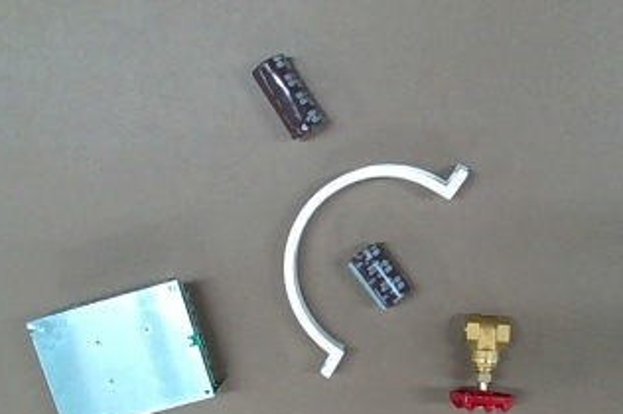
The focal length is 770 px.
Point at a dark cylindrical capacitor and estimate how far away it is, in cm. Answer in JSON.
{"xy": [275, 73], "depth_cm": 57.9}
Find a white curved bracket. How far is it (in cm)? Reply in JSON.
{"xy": [399, 172], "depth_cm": 59.0}
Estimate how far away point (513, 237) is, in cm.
61.2
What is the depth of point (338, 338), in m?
0.633
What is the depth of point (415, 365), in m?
0.632
